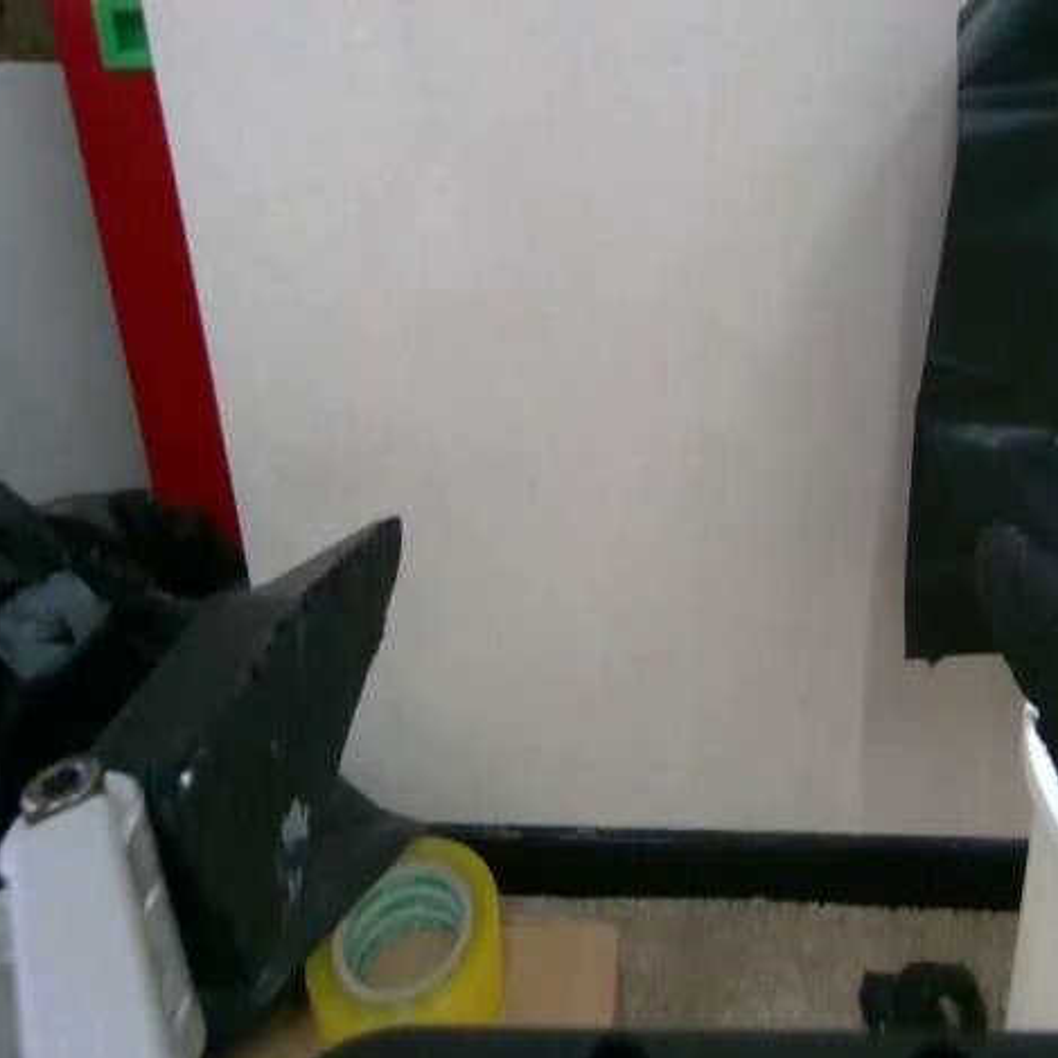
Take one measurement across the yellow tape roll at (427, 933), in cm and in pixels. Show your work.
True span ≈ 11.5 cm
Endpoints: (314, 951), (500, 923)
Apparent span = √((500 − 314)² + (951 − 923)²) = 188 px
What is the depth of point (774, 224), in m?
0.444
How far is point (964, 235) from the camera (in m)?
0.374
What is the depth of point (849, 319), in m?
0.459
